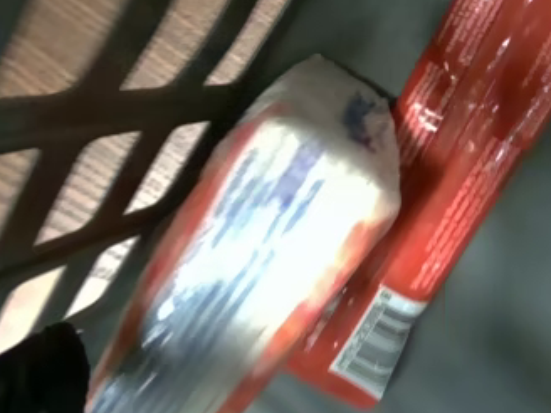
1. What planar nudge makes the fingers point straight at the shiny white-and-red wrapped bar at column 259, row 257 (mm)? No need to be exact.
Left 11mm; up 19mm.
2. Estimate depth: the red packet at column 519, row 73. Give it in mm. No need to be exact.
~109mm.
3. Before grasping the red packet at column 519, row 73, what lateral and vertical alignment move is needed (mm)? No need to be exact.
Right 38mm; up 39mm.
